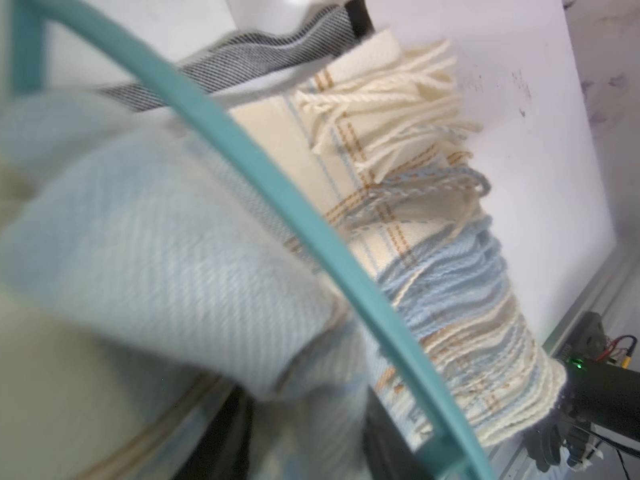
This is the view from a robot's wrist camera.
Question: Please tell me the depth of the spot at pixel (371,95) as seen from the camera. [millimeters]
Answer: 144 mm from the camera.

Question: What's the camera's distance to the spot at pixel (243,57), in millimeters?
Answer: The spot at pixel (243,57) sits about 145 mm away.

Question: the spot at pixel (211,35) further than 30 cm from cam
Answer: nope

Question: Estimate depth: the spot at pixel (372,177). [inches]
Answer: It's about 6.3 in away.

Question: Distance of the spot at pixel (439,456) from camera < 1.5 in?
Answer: nope

